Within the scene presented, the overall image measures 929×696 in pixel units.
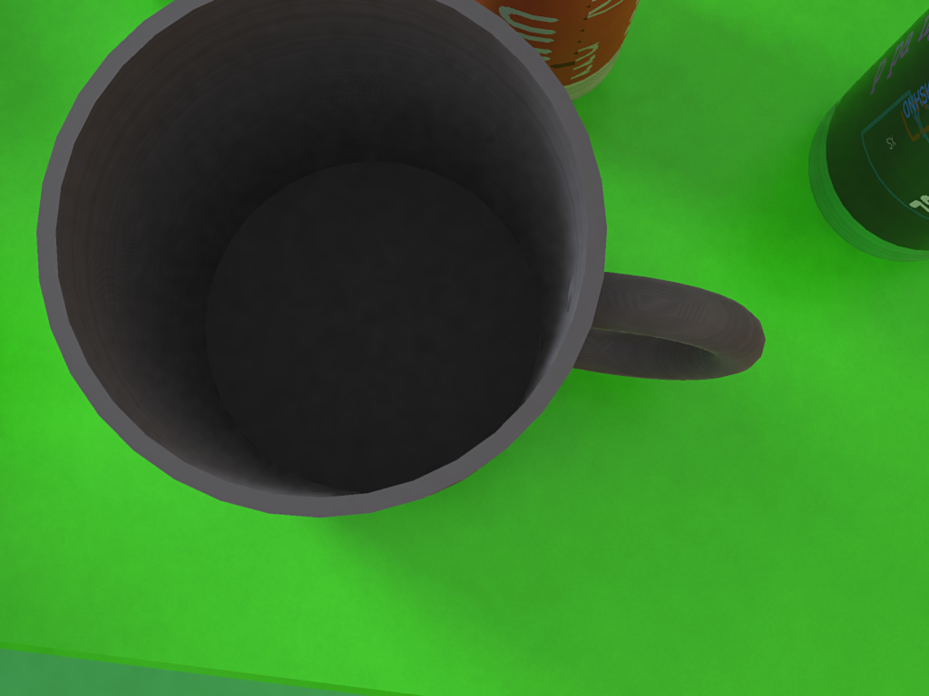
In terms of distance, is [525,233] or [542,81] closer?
[542,81]

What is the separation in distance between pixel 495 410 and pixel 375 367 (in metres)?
0.031

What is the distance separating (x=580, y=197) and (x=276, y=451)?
12.8cm

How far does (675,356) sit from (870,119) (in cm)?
6.7

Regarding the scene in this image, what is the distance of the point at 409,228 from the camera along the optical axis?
0.297 metres

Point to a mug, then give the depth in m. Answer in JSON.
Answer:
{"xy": [342, 251], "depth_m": 0.297}

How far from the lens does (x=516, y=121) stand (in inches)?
8.55

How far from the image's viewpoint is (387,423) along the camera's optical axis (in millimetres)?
292

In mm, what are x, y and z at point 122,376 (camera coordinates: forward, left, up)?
(201, 57, -5)

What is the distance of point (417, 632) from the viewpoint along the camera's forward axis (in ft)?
0.952

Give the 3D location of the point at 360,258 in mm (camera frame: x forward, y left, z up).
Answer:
(296, 26, 22)

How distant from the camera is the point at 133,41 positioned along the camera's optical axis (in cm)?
18.9

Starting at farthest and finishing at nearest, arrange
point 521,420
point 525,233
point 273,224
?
point 273,224 > point 525,233 > point 521,420

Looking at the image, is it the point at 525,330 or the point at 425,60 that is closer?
the point at 425,60

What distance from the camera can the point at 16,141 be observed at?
0.996 feet

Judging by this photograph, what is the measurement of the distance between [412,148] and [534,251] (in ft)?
0.126

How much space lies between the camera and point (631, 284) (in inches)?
7.90

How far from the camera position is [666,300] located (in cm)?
19.9
